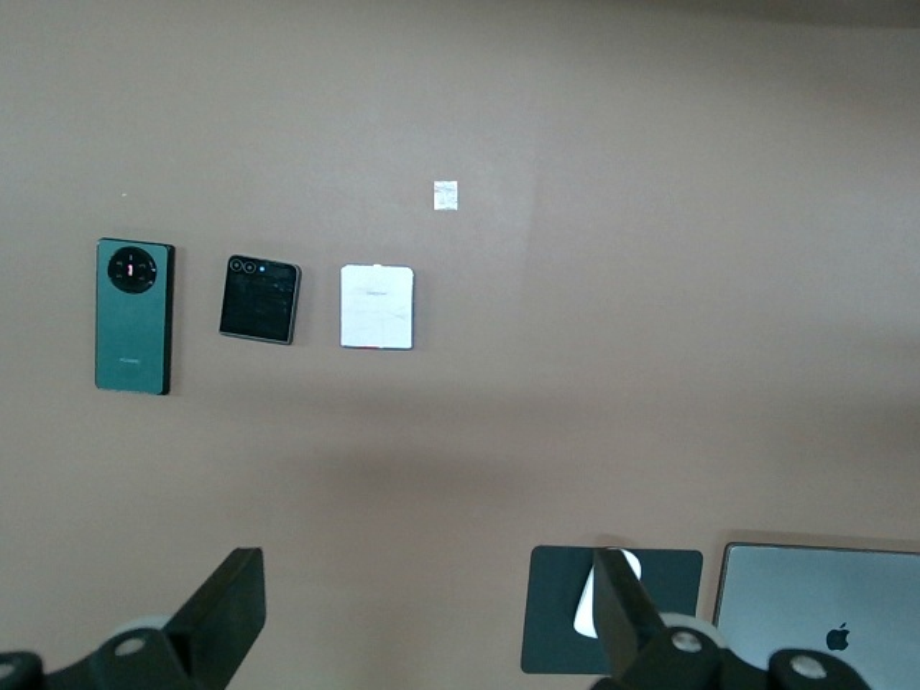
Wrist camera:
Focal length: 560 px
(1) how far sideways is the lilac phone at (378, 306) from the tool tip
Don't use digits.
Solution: left: eight centimetres
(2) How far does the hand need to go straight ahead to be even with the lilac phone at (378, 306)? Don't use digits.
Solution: forty-three centimetres
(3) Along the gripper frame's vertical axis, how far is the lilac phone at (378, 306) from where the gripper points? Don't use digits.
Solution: up: seven centimetres
